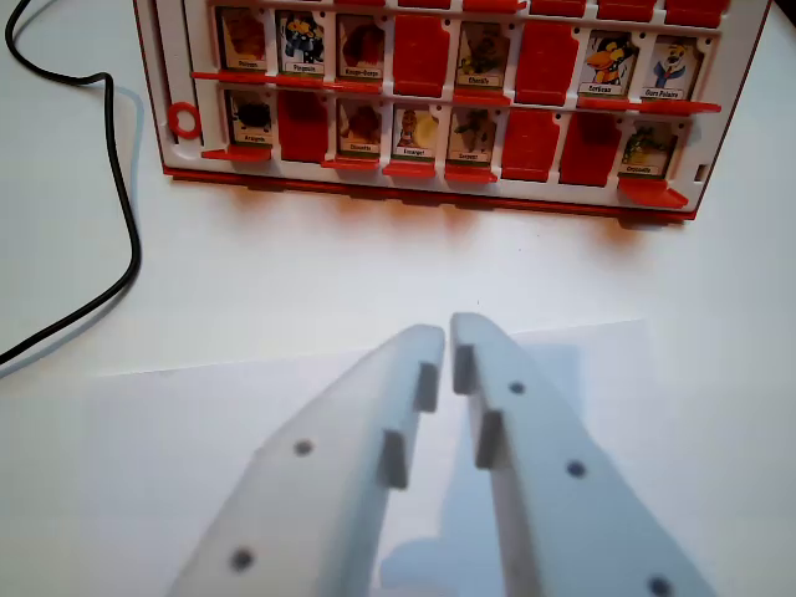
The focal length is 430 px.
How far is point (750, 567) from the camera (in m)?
0.17
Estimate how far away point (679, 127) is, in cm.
22.5
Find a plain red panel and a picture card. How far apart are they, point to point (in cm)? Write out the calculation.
Plain red panel: at (302, 124), depth: about 23.8 cm
Picture card: at (249, 121), depth: about 24.0 cm
Offset across the image: about 3.0 cm
Depth offset = 24.0 - 23.8 = 0.2 cm
Distance = sqrt(offset across the image^2 + depth offset^2) = sqrt(3.0^2 + 0.2^2) = 3.0 cm
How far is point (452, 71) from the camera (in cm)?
22.0
